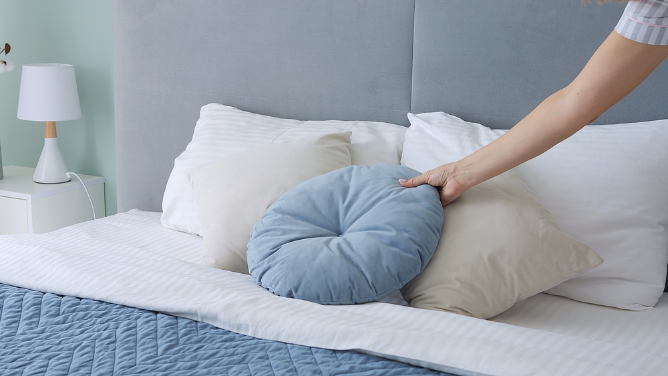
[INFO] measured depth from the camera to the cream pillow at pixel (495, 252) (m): 1.62
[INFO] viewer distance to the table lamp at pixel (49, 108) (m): 2.56
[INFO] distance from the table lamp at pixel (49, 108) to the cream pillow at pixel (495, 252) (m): 1.58
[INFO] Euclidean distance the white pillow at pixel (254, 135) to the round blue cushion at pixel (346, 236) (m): 0.60
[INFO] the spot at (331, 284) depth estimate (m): 1.55
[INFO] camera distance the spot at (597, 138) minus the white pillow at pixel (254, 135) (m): -0.29
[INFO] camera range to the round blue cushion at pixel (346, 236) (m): 1.62
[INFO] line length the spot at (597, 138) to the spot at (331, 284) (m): 0.72
